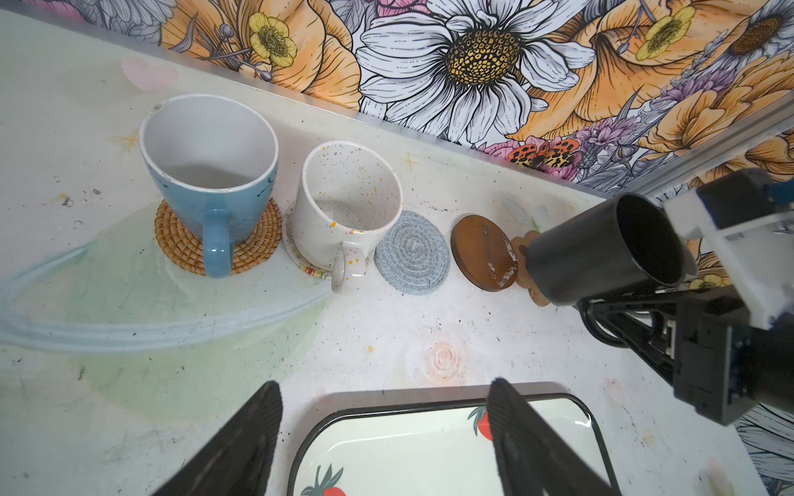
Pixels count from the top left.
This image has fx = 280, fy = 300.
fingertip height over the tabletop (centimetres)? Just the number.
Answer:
18.2
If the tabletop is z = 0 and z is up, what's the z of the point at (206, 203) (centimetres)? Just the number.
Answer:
10.0
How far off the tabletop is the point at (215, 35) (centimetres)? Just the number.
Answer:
2.0
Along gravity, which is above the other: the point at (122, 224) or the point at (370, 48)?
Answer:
point at (370, 48)
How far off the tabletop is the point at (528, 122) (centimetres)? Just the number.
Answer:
7.0
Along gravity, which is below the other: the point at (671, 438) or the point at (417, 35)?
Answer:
point at (671, 438)
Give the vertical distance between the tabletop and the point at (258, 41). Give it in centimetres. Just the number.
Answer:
3.2
